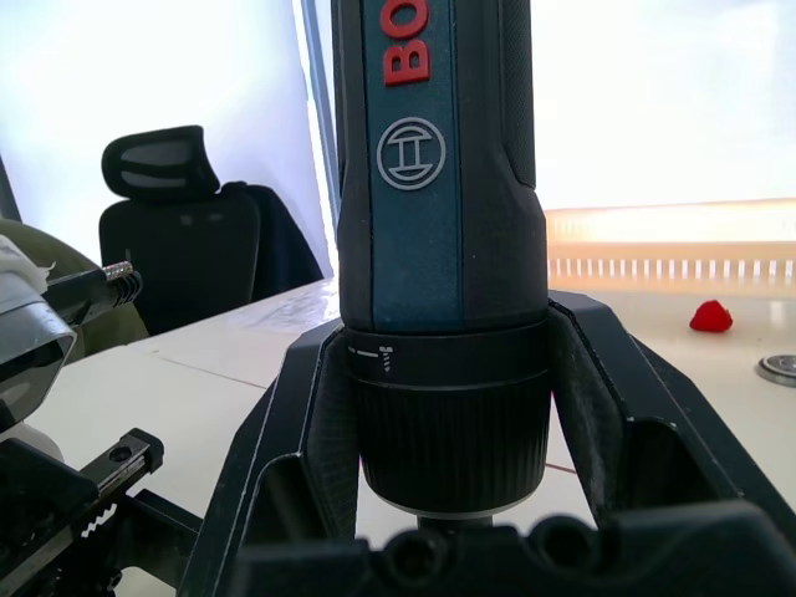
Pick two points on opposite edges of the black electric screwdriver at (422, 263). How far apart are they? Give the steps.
Actual size ≈ 3.5 cm
Opposite edges: (341, 266), (545, 260)
Apparent size = √((545 − 341)² + (266 − 260)²) = 204 px
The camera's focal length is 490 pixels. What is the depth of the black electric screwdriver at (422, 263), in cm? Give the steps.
Depth = focal length × actual size ÷ apparent size = 490 × 3.5 ÷ 204 = 8.4 cm
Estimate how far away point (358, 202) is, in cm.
8.1
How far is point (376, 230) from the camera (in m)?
0.080
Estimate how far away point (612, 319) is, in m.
0.077
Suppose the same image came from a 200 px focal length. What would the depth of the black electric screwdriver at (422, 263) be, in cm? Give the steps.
Depth = focal length × actual size ÷ apparent size = 200 × 3.5 ÷ 204 = 3.4 cm
